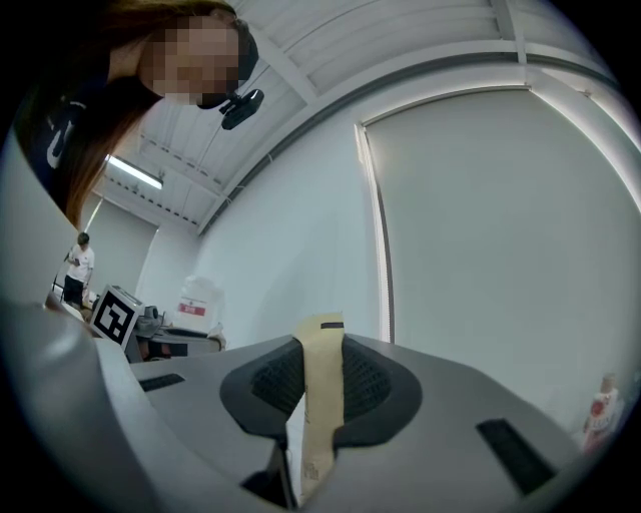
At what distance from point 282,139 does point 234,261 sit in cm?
146.4

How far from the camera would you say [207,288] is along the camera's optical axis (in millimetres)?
1025

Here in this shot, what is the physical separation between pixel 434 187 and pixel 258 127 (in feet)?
6.507

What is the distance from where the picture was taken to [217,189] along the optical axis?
2205mm

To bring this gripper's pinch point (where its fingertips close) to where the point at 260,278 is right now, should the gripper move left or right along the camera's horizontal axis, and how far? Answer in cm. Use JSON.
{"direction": "left", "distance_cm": 32.7}

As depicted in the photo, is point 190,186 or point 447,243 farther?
point 190,186

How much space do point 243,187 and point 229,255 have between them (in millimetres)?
1382

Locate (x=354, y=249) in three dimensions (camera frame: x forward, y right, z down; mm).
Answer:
(497, 109, -22)

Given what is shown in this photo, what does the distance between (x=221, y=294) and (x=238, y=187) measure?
1.784 meters

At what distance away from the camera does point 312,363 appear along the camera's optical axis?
9.4cm

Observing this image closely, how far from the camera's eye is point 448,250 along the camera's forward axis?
1.482ft

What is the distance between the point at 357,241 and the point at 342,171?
1.418 ft

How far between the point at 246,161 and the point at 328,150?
137.9cm

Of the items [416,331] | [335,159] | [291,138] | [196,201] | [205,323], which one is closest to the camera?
[416,331]

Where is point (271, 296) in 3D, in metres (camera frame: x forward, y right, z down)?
(0.678, -0.232, 0.185)

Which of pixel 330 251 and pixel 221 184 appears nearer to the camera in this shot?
pixel 330 251

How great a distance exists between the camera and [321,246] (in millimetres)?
598

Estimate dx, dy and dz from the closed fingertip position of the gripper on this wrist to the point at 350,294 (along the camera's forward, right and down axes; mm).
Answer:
(340, 94, 61)

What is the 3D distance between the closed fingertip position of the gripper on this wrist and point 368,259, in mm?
380

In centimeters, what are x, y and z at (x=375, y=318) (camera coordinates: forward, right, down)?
(37.3, 14.2, 16.3)

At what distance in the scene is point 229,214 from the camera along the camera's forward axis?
2.017m

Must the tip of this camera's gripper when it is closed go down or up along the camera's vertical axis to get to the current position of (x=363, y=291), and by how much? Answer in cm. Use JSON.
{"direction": "down", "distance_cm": 4.7}

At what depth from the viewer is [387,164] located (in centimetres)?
77.8

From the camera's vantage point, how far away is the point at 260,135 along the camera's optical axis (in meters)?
1.522

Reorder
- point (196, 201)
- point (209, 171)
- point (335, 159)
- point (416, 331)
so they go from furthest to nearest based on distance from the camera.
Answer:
point (196, 201)
point (209, 171)
point (335, 159)
point (416, 331)

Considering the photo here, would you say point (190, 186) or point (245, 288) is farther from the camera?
point (190, 186)

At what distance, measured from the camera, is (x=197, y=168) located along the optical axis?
1898mm
